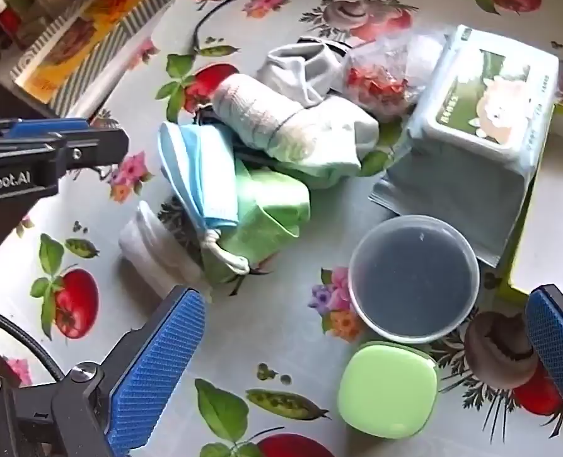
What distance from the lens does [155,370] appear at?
0.313 feet

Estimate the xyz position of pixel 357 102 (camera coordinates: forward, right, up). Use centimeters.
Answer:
(29.0, 5.9, 9.9)

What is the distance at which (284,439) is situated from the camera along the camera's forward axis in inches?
9.41

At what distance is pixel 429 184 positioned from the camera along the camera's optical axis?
23.3cm

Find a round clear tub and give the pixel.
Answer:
(413, 278)

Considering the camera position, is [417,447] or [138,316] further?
[138,316]

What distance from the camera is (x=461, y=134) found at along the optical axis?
207 mm

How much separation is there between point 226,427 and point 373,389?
0.130m

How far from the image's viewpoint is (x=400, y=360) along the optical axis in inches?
7.12

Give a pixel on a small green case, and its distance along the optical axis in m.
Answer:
[388,389], 0.177 m

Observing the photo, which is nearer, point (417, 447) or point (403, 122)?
point (417, 447)

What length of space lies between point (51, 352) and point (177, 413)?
0.159 metres

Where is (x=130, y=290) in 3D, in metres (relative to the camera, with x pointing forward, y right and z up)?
(0.319, -0.133, -0.056)

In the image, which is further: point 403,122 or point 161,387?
point 403,122

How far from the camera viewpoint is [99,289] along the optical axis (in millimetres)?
329

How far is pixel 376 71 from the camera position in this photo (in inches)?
11.12

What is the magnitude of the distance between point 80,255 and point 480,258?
0.350 meters

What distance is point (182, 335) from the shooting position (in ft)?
0.364

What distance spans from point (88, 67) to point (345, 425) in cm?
50.0
